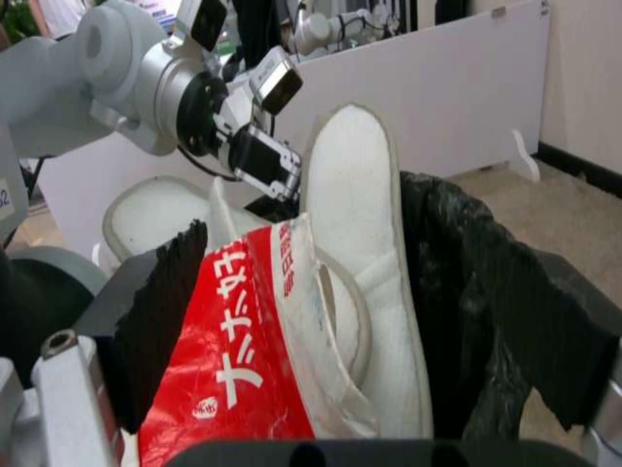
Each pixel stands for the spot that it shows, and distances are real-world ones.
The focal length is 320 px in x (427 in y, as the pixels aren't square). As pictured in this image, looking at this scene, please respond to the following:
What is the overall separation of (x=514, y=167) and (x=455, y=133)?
24.4 centimetres

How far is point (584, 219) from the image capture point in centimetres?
84.0

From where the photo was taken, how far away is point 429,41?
100.4cm

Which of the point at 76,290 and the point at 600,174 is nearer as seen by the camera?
the point at 76,290

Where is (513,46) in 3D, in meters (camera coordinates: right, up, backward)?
(0.661, 0.458, -1.024)

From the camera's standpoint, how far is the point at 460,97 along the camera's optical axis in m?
1.07

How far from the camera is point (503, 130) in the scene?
43.74 inches

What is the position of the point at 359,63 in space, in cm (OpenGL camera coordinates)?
(15.5, 40.8, -101.1)

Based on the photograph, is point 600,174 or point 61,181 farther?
point 61,181

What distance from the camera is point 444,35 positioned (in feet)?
3.27

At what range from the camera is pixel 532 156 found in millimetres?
1148

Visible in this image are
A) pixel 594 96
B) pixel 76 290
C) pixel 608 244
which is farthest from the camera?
pixel 594 96

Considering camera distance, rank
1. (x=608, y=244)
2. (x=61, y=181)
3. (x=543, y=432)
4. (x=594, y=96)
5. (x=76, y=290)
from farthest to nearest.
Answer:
(x=61, y=181) → (x=594, y=96) → (x=608, y=244) → (x=543, y=432) → (x=76, y=290)

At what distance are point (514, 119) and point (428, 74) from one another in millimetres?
348

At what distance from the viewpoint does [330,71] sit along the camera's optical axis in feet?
3.32

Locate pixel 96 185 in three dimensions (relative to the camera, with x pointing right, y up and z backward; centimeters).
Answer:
(-76.5, 12.8, -112.3)

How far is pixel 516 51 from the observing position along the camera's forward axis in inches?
40.52

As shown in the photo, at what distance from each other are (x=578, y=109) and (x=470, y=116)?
299 mm

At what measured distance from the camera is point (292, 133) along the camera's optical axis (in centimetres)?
106.1

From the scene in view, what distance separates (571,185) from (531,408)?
71.6cm

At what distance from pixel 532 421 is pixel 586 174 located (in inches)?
30.04

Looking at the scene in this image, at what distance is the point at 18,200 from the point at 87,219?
3.607 feet

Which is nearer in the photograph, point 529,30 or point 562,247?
point 562,247
